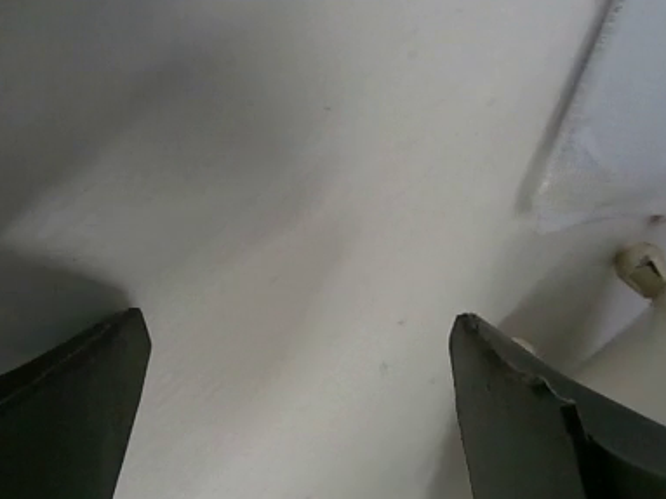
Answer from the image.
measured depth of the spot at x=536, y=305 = 32.2 centimetres.
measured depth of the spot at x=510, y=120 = 22.1 centimetres.
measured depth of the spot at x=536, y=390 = 9.8 centimetres.
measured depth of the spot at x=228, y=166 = 14.6 centimetres.
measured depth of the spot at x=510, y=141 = 22.7 centimetres.
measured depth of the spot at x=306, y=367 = 20.8 centimetres.
